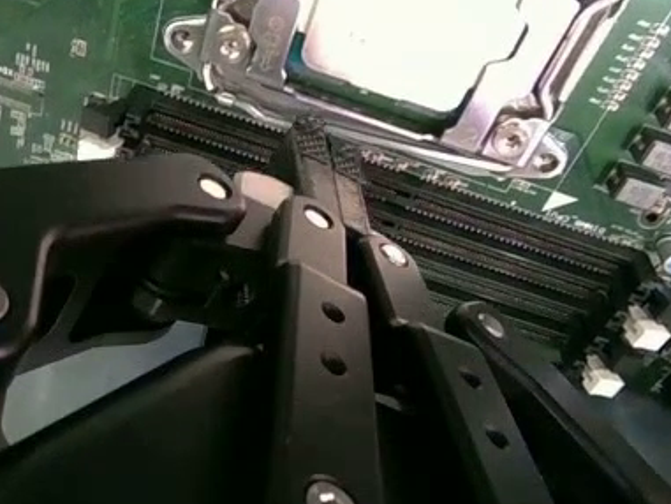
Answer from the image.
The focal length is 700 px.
<question>Say the depth of the point at 541,369. Give it in millimeters. Tell me briefly.</question>
<answer>Somewhere near 117mm.</answer>
<question>Identify the one closer to the camera: the point at 420,118 or the point at 152,229. Tell me briefly.</question>
<answer>I'd say the point at 152,229.</answer>
<question>I'd like the distance from the camera to the point at 536,39. Give it in millimeters. Tell me briefly.</question>
<answer>Roughly 153mm.</answer>
<question>How far into the scene is the point at 161,314, counting from the camera? Give it in millimeters. Tell me briefly.</question>
<answer>Looks like 106mm.</answer>
<question>How far from the camera would you say the point at 73,214 is? Give it in millimeters. Tell me briefly.</question>
<answer>The depth is 87mm.</answer>
